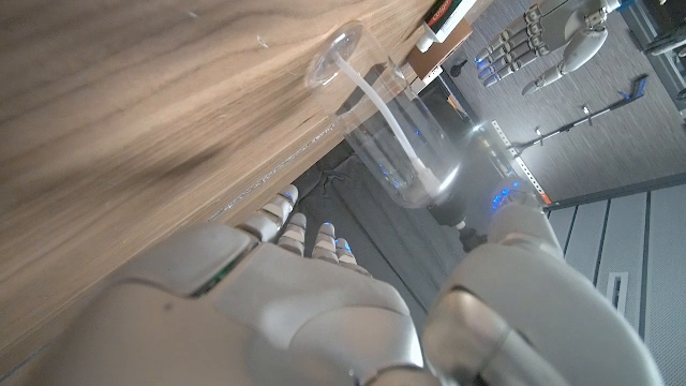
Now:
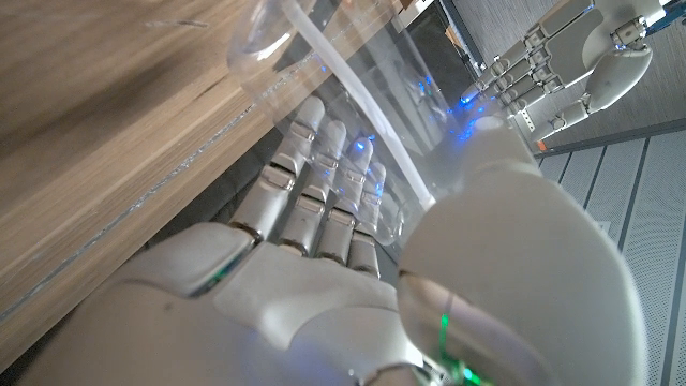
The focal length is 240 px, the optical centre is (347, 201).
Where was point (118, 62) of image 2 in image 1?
[292, 95]
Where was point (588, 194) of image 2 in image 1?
[600, 246]
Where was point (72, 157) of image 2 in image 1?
[246, 147]
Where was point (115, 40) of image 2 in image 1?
[298, 84]
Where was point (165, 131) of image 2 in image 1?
[275, 145]
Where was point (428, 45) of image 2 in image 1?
[434, 109]
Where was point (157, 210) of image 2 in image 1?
[228, 219]
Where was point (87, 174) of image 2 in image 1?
[239, 163]
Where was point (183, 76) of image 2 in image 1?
[302, 109]
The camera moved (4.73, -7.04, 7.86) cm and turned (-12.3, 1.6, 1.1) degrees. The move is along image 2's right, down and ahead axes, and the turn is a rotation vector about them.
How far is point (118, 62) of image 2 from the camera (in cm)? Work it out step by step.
In image 1: (292, 95)
Lens distortion: small, but non-square pixels can throw off triangulation
Depth ≈ 10.9 cm
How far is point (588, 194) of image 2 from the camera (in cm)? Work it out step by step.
In image 1: (600, 246)
Lens distortion: small
Corrected for the turn = (600, 246) rotated by (12.3, -1.6, -1.1) degrees = (583, 189)
Disparity in x = 583 − 588 = -5 px, too small to triangulate
Depth ≈ 170.8 cm
